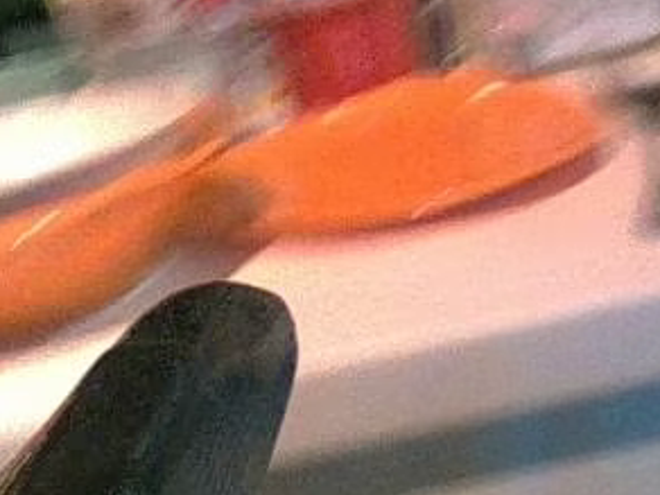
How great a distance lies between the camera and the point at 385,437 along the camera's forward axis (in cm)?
32.5

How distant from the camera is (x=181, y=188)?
0.420m

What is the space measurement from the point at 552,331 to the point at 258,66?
368 millimetres

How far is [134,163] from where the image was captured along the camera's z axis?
394mm

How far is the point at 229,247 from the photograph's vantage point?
1.456 feet

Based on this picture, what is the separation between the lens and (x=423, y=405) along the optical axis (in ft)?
1.052

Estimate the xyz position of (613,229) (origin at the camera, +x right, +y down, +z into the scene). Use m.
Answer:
(0.115, -0.007, 0.358)

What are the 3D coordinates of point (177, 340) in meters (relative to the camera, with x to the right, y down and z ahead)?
(-0.013, 0.008, 0.084)

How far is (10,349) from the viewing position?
0.399 metres

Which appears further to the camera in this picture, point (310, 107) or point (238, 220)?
point (310, 107)

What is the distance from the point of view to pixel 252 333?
0.310ft

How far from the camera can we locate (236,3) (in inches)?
28.13

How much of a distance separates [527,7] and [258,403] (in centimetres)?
55.8

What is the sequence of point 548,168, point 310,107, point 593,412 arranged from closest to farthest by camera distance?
point 593,412 < point 548,168 < point 310,107

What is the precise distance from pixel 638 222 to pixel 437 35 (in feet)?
0.983

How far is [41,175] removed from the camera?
363mm

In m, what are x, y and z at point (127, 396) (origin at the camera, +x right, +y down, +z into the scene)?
(-0.016, 0.012, 0.076)

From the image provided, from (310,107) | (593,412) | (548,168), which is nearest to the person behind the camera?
(593,412)

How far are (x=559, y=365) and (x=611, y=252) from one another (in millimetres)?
56

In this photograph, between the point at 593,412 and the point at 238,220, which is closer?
the point at 593,412

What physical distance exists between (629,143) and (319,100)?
244mm

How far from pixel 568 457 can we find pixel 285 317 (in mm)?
260
